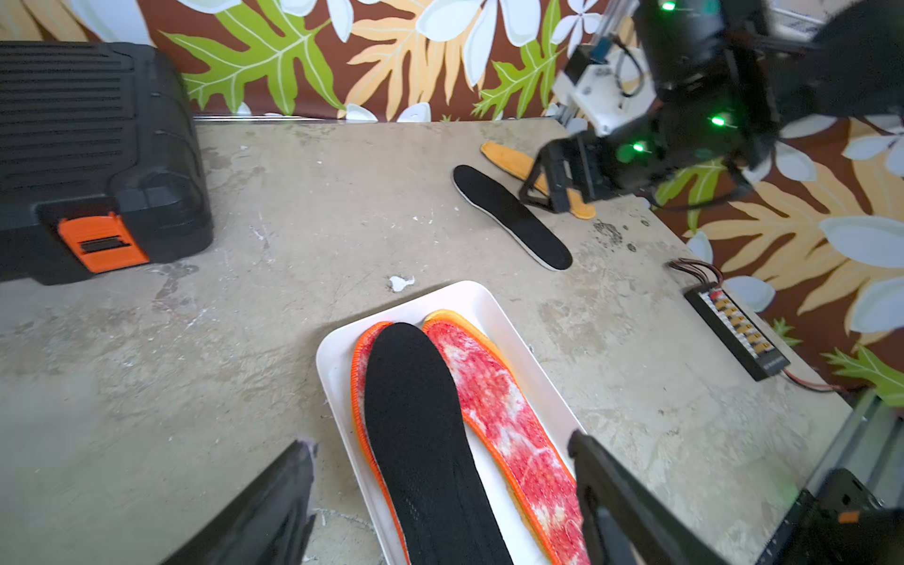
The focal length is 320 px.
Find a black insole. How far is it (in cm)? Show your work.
Position in the image: (412, 408)
Opposite edges: (379, 467), (466, 439)
Size in the image = √((466 − 379)² + (467 − 439)²) = 91 px
True size ≈ 6.9 cm
Distance from the camera = focal length × true size / size in the image = 320 × 6.9 / 91 = 24.3 cm
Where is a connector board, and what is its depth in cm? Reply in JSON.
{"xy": [758, 354], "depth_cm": 43.6}
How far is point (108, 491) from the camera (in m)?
0.21
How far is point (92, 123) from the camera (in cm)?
28.3
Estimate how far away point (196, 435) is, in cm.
24.3
